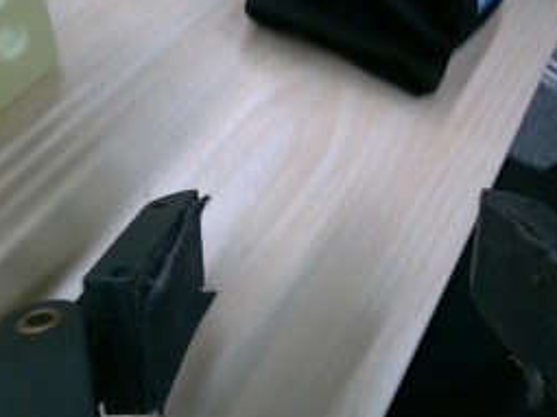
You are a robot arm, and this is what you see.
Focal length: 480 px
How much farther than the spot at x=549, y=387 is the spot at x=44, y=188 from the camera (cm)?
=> 5.0cm.
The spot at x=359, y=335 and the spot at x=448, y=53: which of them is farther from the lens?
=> The spot at x=448, y=53.
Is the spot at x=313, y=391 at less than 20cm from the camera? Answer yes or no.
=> Yes.
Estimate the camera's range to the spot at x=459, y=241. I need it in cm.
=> 13.8cm.
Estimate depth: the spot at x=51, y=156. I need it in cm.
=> 12.7cm.
